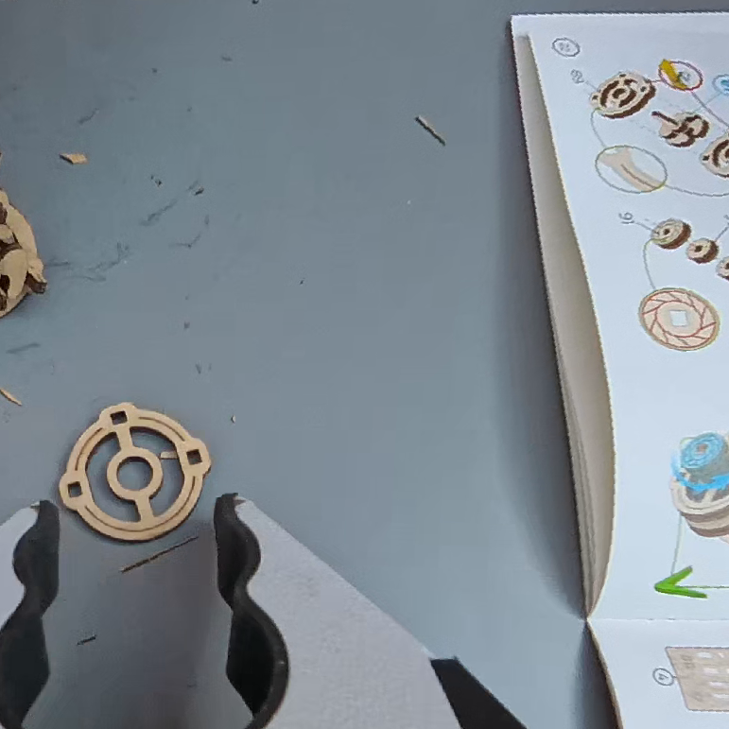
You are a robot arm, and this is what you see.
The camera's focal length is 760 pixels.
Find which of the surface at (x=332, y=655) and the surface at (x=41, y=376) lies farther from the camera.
surface at (x=41, y=376)
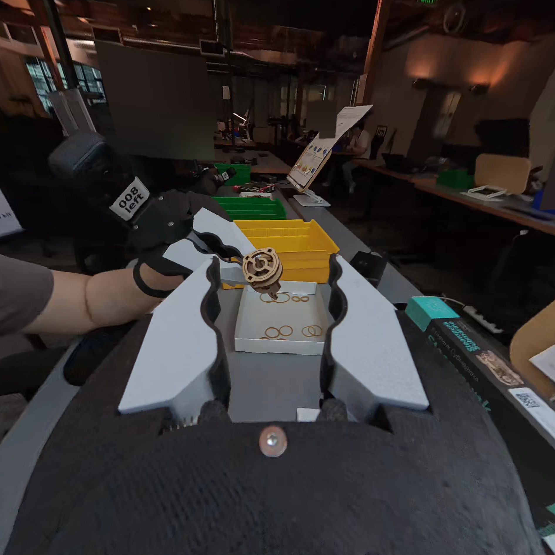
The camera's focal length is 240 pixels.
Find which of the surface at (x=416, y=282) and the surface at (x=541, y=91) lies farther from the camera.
surface at (x=541, y=91)
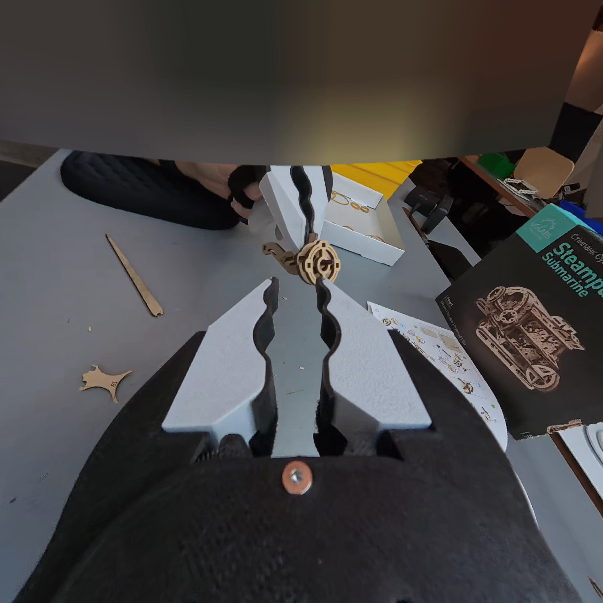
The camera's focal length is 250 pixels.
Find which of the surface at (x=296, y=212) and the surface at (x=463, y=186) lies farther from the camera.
surface at (x=463, y=186)
